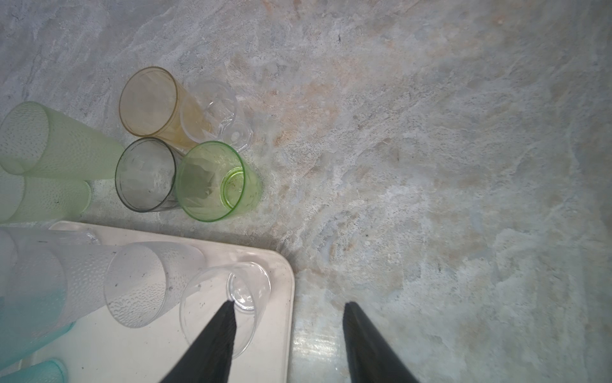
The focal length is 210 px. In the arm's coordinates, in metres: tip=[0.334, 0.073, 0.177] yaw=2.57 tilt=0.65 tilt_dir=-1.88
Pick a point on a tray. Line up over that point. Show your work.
Tray: pixel (105, 353)
Going straight down, the gripper lands at: (314, 258)
Offset right in the image ≈ -0.287 m
Offset up in the image ≈ -0.125 m
Image right, in the arm's axes = (cos(yaw), sin(yaw)) = (cos(2.57), sin(2.57)) = (-0.841, 0.541)
Image up, in the arm's axes = (-sin(yaw), cos(yaw)) = (-0.541, -0.841)
Move = offset right · image right + offset up · image up = -0.287 · (-0.841, 0.541) + (-0.125) · (-0.541, -0.841) = (0.309, -0.050) m
New position = tip + move = (0.334, 0.073) + (0.309, -0.050) = (0.643, 0.023) m
Distance to move = √(0.309² + (-0.050)²) = 0.313 m
Already lined up (within 0.02 m)? 0.313 ≥ 0.02, so no
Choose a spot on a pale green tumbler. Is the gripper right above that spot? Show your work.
Pale green tumbler: pixel (49, 146)
Going straight down, the gripper lands at: (314, 258)
Offset right in the image ≈ -0.271 m
Offset up in the image ≈ 0.114 m
Image right, in the arm's axes = (cos(yaw), sin(yaw)) = (cos(2.57), sin(2.57)) = (-0.841, 0.541)
Image up, in the arm's axes = (-sin(yaw), cos(yaw)) = (-0.541, -0.841)
Move = offset right · image right + offset up · image up = -0.271 · (-0.841, 0.541) + 0.114 · (-0.541, -0.841) = (0.166, -0.242) m
New position = tip + move = (0.334, 0.073) + (0.166, -0.242) = (0.500, -0.169) m
Distance to move = √(0.166² + (-0.242)²) = 0.293 m
Lined up (within 0.02 m)? 0.293 ≥ 0.02, so no
